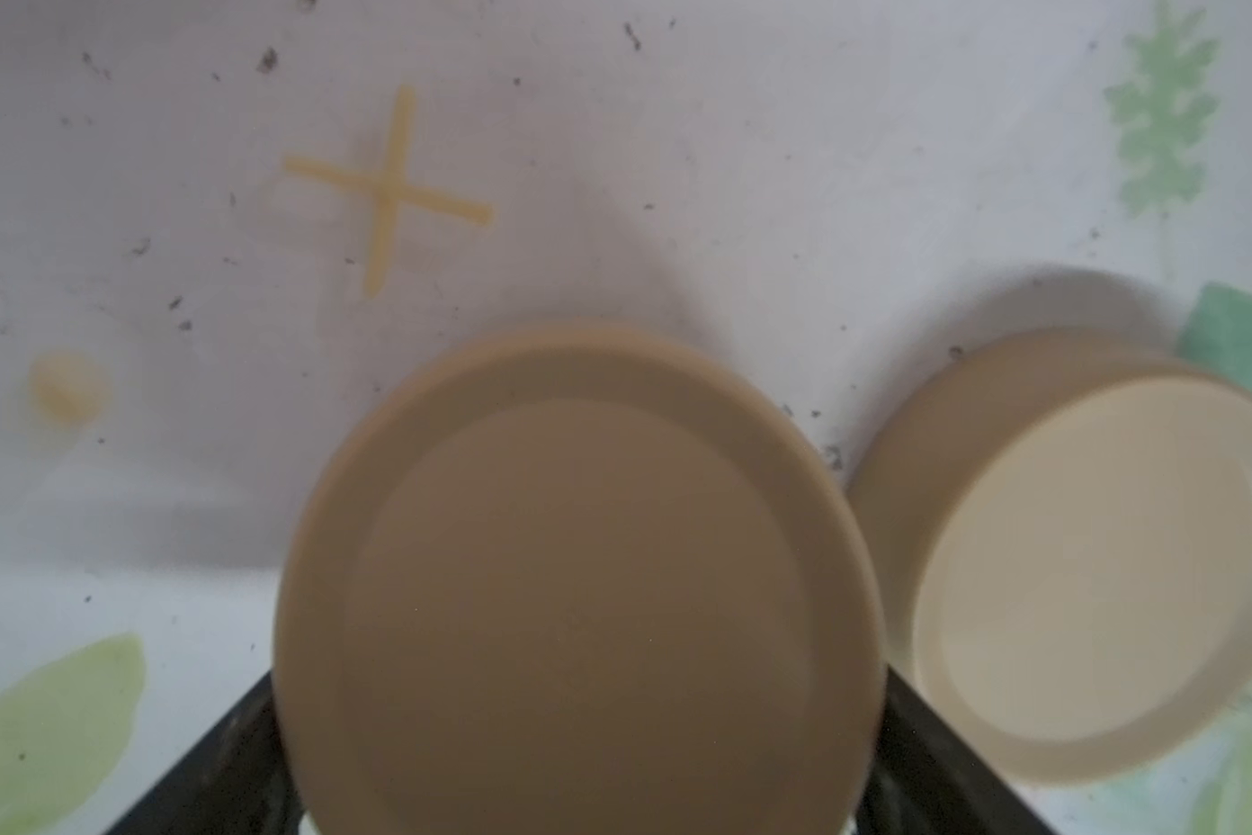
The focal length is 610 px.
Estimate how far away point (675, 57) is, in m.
0.098
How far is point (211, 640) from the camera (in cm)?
11.2
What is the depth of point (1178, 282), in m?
0.116
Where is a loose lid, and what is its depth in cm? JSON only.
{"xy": [1085, 562], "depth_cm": 11.2}
